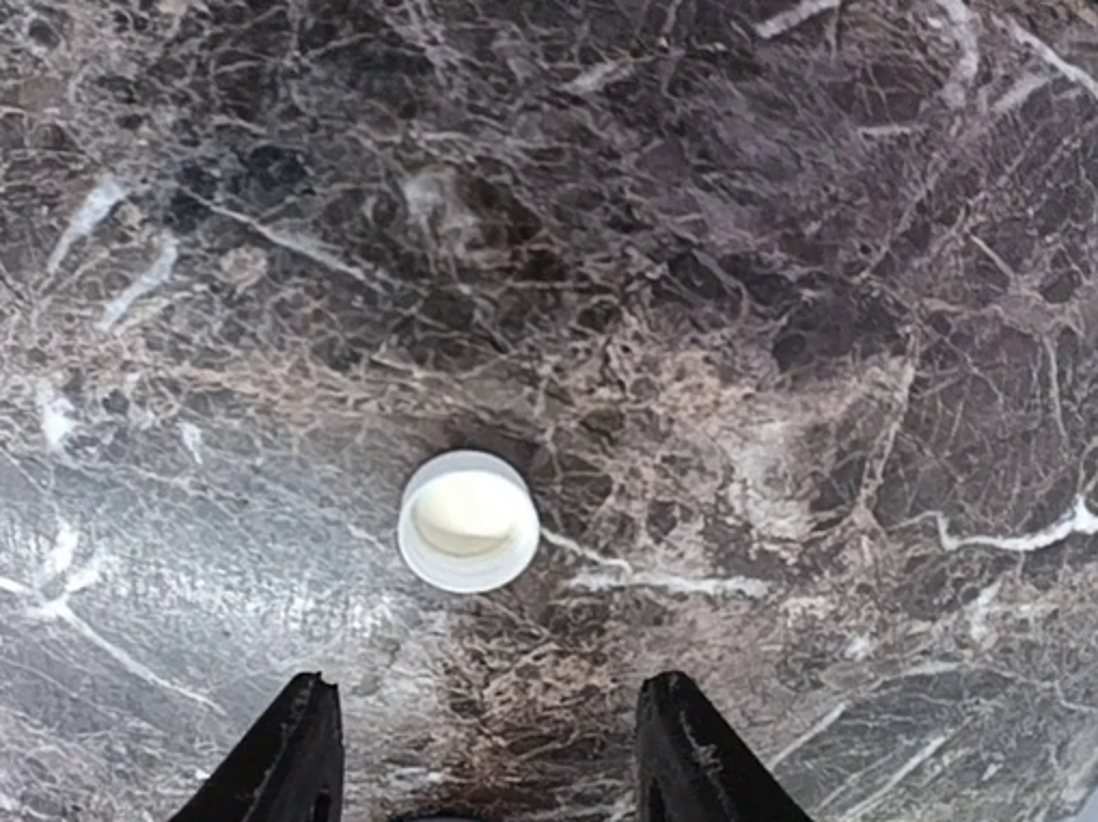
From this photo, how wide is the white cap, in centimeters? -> 2.6cm
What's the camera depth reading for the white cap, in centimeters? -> 13.8cm
